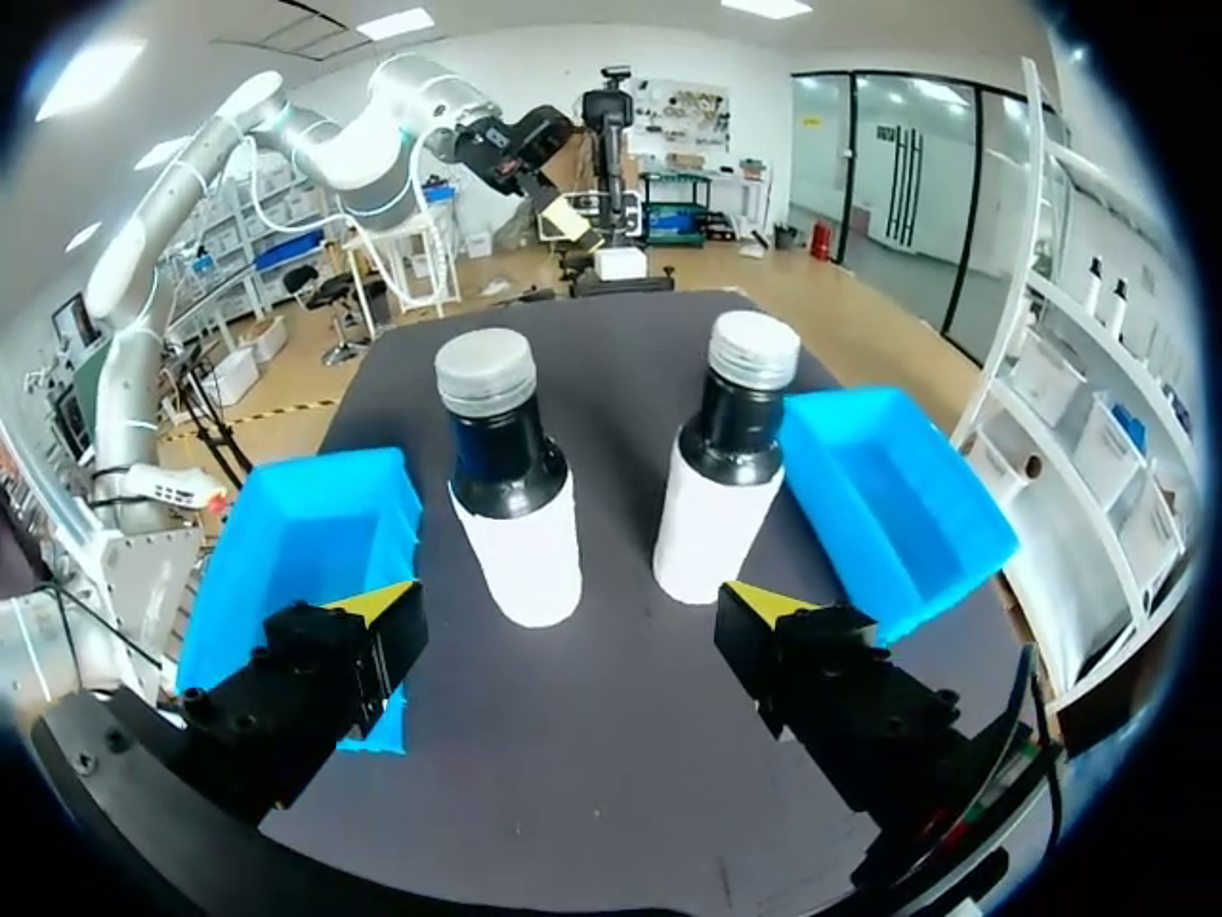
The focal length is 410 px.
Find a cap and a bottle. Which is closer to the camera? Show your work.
Cap: pixel (485, 367), depth ~ 14.1 cm
Bottle: pixel (728, 472), depth ~ 18.7 cm
Depths: 14.1 < 18.7
Closer: cap
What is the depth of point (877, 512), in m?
0.312
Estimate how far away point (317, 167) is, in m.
0.305
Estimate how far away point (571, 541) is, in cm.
22.4
